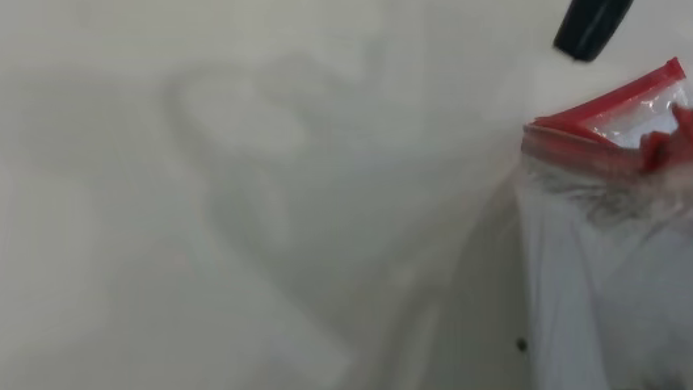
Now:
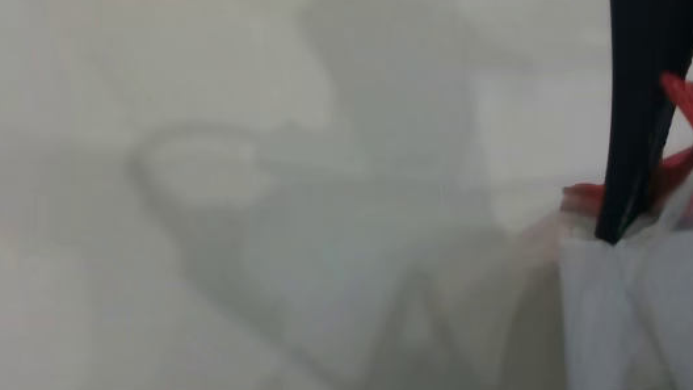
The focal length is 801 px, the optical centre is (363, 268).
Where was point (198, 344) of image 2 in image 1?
[220, 243]
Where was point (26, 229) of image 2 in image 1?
[57, 112]
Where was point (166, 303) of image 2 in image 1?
[190, 200]
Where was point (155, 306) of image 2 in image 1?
[180, 201]
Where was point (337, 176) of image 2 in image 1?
[367, 93]
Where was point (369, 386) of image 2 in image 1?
[382, 300]
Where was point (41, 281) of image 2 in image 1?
[69, 165]
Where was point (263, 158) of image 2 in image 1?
[295, 67]
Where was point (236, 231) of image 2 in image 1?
[264, 137]
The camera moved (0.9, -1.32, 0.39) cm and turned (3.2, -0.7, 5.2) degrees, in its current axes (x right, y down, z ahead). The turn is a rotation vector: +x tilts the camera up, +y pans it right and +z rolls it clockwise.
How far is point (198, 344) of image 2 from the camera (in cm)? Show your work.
Match in image 1: (220, 243)
Lens distortion: small
Without the rotation = (220, 243) rotated by (-3.2, 0.7, -5.2) degrees = (230, 300)
Shift in y = 300 - 344 = -44 px
Pixels from centre = 300 - 268 = 32 px
Depth = (focal length * move down - pixels from centre * move ahead) / shift = (801 * (-1.32) - 32 * 0.39) / (-44) = (-1057.32 - 12.48) / (-44) = -1069.8 / (-44) = 24.3 cm
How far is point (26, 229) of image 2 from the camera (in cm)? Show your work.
Match in image 1: (57, 112)
Lens distortion: small
Without the rotation = (57, 112) rotated by (-3.2, 0.7, -5.2) degrees = (60, 186)
Shift in y = 186 - 229 = -43 px
Pixels from centre = 186 - 268 = -82 px
Depth = (focal length * move down - pixels from centre * move ahead) / shift = (801 * (-1.32) - (-82) * 0.39) / (-43) = (-1057.32 - (-31.98)) / (-43) = -1025.34 / (-43) = 23.8 cm
